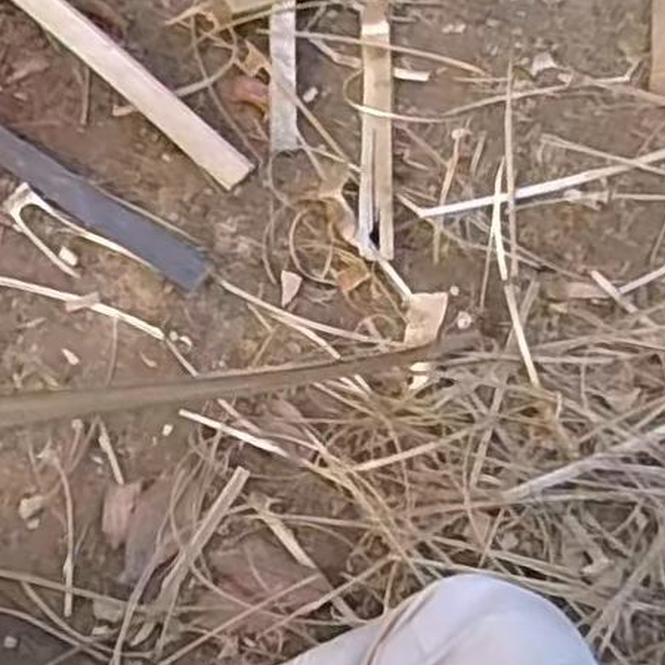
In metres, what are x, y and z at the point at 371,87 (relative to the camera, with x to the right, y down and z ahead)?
(0.041, -0.260, 0.969)

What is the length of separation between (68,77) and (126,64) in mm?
87

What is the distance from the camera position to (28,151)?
0.90 m

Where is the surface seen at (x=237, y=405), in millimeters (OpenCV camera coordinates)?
(-83, 64, 784)

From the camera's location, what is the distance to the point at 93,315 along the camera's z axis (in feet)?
2.69

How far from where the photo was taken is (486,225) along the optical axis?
88.3 cm

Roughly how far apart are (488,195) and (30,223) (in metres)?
0.45

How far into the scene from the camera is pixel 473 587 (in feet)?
1.80

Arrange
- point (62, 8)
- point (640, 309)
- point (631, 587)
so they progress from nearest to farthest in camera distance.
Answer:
point (631, 587) → point (640, 309) → point (62, 8)

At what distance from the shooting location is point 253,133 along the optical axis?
0.93 m

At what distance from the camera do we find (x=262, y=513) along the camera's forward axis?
0.73m

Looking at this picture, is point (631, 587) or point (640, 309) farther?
point (640, 309)

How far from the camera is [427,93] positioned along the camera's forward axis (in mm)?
967

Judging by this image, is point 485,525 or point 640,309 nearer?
point 485,525

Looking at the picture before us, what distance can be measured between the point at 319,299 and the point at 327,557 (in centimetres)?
24.5

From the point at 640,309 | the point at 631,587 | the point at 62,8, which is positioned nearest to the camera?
the point at 631,587

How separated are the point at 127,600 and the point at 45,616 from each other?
0.06 m

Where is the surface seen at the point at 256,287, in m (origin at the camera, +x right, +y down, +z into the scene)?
(-0.071, -0.042, 0.843)

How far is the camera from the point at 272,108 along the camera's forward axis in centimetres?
94.3

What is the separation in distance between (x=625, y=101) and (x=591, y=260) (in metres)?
0.21

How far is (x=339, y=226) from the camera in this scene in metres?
0.87

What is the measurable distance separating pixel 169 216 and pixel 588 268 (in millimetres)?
407

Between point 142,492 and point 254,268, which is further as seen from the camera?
point 254,268
